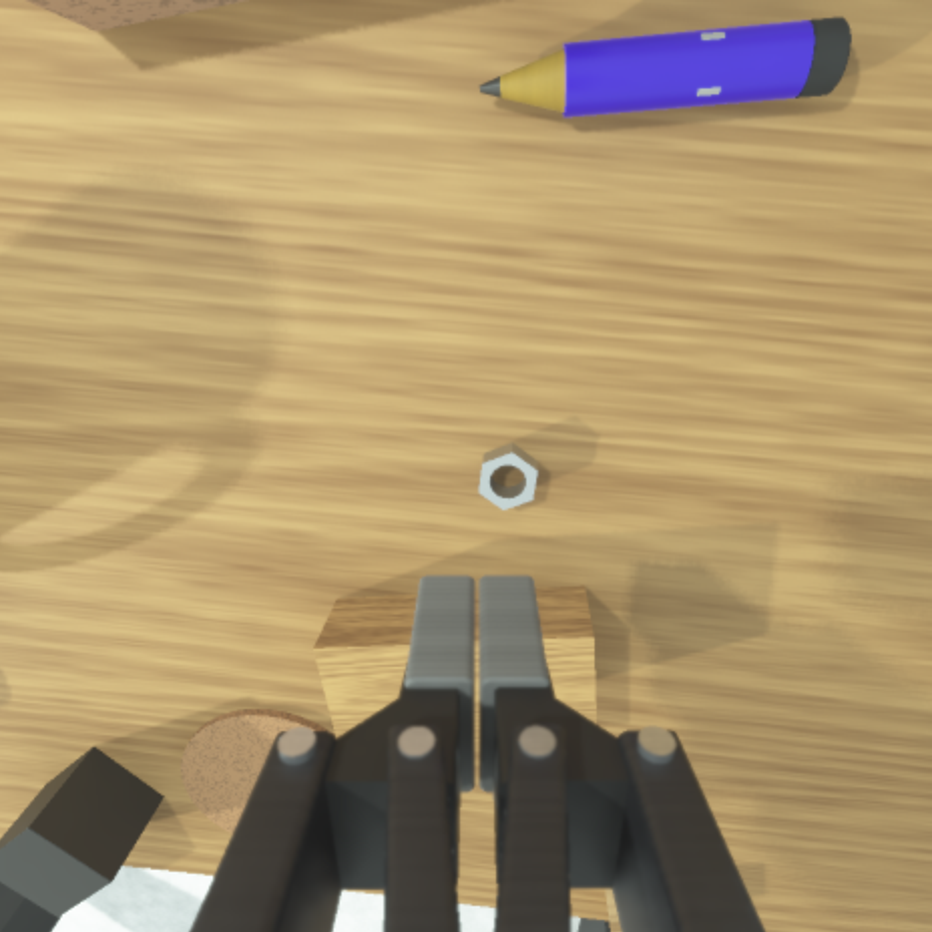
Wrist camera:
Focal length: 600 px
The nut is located 4.0 in from the end effector's fingertips.
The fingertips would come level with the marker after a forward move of 3.5 in.
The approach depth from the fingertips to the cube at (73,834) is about 3.0 in.
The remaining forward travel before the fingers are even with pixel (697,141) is 4.1 in.
